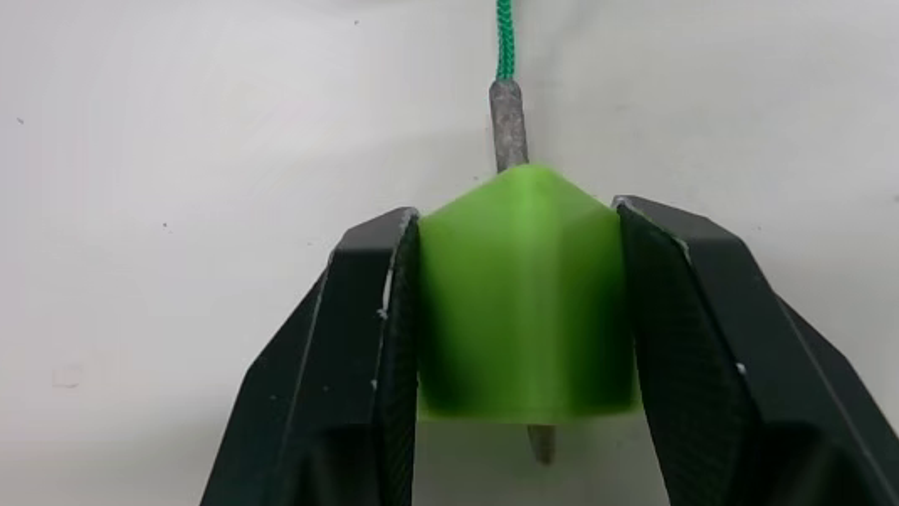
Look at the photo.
How much is the width of the lime green block at pixel (x=525, y=340), in cm? Around 2.6 cm across.
What distance is the lime green block at pixel (x=525, y=340) from the camera at, in cm? Its depth is about 7.8 cm.
